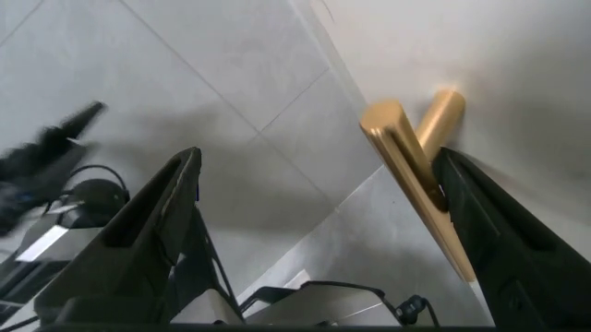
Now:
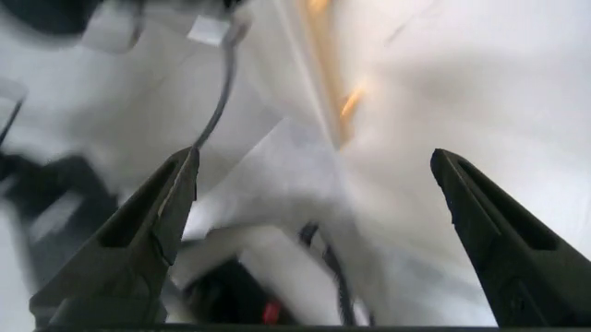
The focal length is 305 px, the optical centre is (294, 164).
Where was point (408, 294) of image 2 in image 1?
out of view
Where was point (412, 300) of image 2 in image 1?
out of view
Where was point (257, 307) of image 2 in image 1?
out of view
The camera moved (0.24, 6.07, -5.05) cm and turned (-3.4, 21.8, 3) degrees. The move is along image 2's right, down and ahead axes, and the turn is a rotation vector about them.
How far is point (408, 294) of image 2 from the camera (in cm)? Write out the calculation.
Same point in image 1: out of view, so can't triangulate
Depth ≈ 67.0 cm
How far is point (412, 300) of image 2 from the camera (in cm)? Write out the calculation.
Same point in image 1: out of view, so can't triangulate
Depth ≈ 66.3 cm
